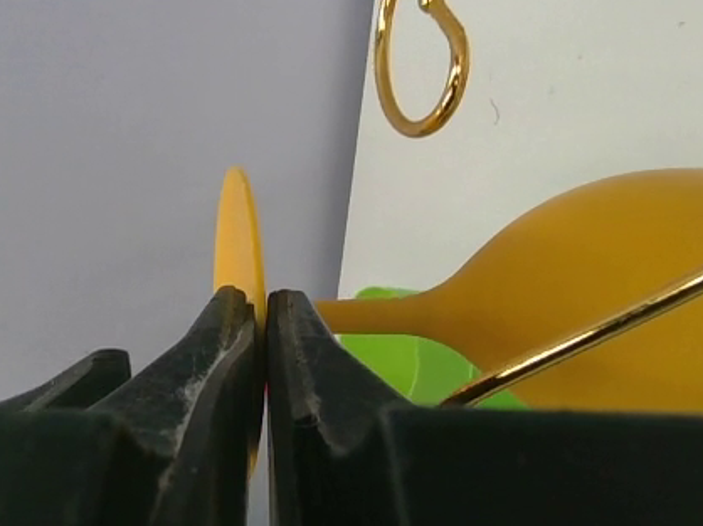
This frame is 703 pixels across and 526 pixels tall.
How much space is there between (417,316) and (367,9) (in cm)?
66.9

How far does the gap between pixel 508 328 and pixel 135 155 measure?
0.547 meters

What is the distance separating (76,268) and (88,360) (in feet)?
1.350

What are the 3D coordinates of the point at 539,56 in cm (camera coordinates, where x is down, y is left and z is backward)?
(-16.7, -15.0, -54.1)

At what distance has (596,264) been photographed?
16.8 centimetres

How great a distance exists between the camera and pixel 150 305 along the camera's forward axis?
677 mm

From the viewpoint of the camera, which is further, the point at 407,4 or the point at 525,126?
the point at 407,4

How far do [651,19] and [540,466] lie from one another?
0.502 meters

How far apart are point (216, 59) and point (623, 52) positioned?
0.387 meters

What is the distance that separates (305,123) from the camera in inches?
29.32

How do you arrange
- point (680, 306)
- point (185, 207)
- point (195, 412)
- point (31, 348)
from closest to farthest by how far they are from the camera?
point (195, 412), point (680, 306), point (31, 348), point (185, 207)

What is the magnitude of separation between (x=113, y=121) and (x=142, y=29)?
9.6cm

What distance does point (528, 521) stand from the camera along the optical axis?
32 millimetres

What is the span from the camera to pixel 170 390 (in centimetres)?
8.4

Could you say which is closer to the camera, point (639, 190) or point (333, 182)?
point (639, 190)

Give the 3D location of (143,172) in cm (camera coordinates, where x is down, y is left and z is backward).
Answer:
(-9.2, 21.0, -64.6)

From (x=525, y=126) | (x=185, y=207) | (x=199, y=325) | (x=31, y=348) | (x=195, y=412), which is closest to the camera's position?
(x=195, y=412)

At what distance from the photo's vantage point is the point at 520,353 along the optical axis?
17.0cm

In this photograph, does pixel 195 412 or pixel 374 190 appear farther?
pixel 374 190

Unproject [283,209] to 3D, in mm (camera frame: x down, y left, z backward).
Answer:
(-62, 79, -749)

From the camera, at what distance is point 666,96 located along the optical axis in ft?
1.484

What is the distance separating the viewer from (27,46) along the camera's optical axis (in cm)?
56.1

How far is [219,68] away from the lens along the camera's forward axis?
67.3cm
